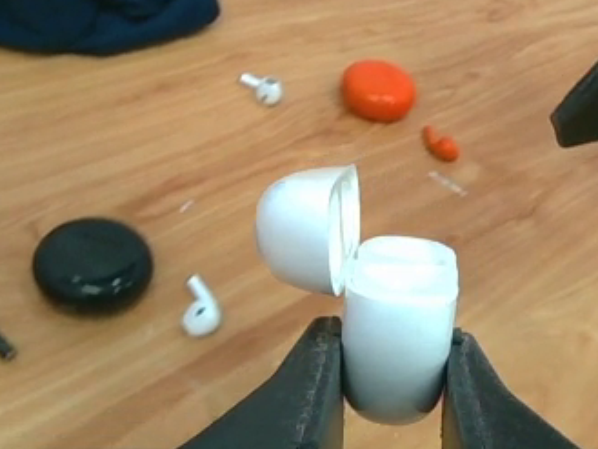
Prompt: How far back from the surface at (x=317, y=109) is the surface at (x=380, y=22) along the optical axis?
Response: about 95 mm

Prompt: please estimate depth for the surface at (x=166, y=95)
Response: about 436 mm

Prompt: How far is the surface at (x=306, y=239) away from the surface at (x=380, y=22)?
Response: about 458 mm

